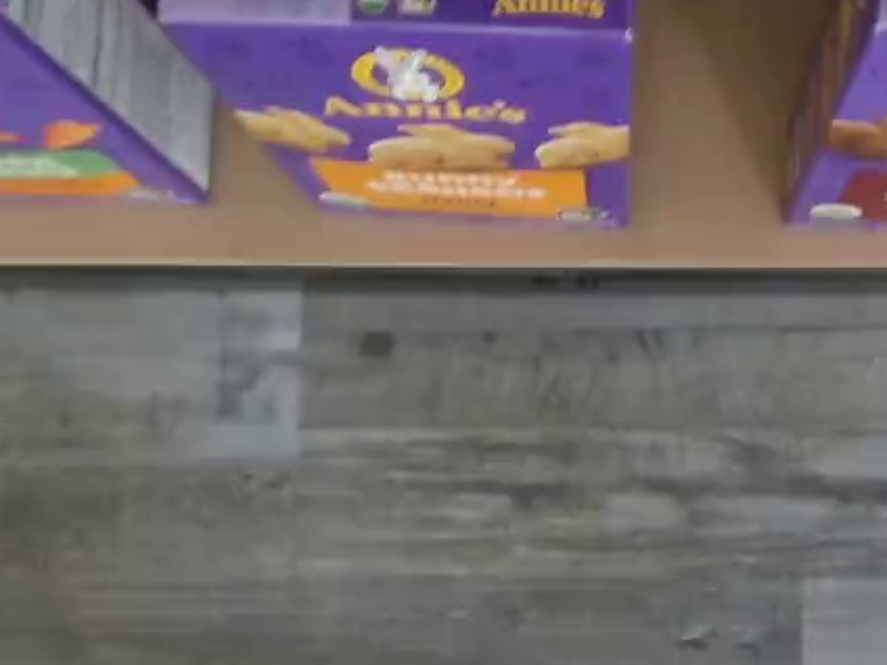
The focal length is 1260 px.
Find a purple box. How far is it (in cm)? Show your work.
Pixel: (455, 93)
Edge pixels: (226, 97), (630, 97)
Size in the image = 630 - 226 = 404 px
Physical size ≈ 13.3 cm
Distance from the camera = focal length * physical size / size in the image = 1260 * 13.3 / 404 = 41.5 cm
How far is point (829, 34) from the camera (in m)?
0.442
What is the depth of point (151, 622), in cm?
61.8
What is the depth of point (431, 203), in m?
0.527
